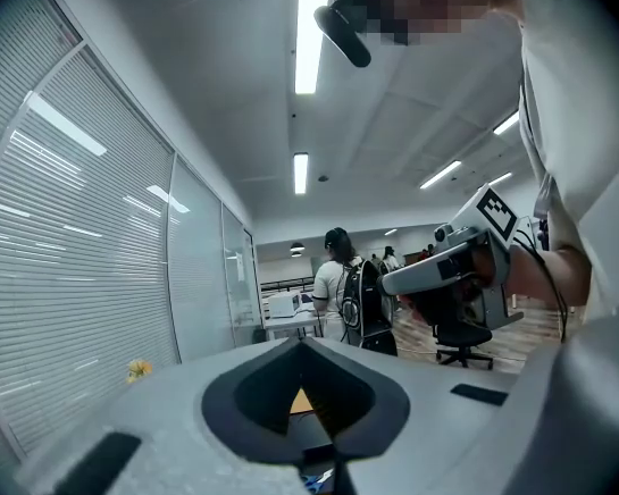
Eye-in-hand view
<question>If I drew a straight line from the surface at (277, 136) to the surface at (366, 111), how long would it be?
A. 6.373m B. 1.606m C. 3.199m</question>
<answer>B. 1.606m</answer>
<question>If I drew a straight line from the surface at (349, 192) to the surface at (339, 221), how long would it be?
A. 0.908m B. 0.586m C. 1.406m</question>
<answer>A. 0.908m</answer>
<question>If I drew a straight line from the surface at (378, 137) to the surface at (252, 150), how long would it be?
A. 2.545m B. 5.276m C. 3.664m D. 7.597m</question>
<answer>A. 2.545m</answer>
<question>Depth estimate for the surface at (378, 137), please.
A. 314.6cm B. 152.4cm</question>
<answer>A. 314.6cm</answer>
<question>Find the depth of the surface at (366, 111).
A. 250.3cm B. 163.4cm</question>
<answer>A. 250.3cm</answer>
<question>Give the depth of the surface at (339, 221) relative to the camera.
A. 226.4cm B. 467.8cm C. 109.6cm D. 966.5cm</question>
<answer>B. 467.8cm</answer>
